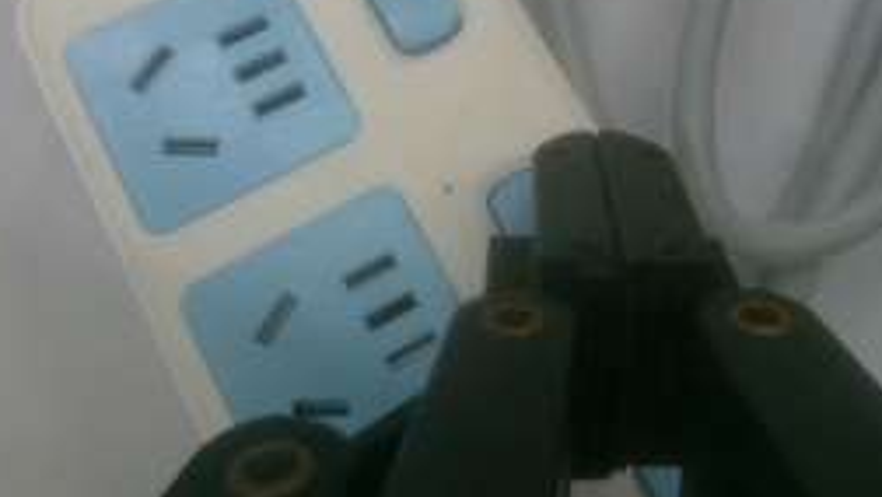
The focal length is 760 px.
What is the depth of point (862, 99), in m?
0.15
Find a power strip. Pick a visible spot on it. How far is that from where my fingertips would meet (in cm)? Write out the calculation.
Where the fingertips would meet: pixel (587, 187), depth ~ 11.2 cm
Power strip: pixel (309, 96), depth ~ 11.5 cm
Ahead = object depth - fingertip depth = 11.5 - 11.2 = 0.3 cm
Right of the fingertips ~ -4.2 cm
Down from the fingertips ~ -1.4 cm
Total distance = sqrt(ahead**2 + right**2 + down**2) = sqrt(0.3**2 + (-4.2)**2 + (-1.4)**2) = 4.4 cm
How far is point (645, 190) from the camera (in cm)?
8.6
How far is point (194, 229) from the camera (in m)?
0.11
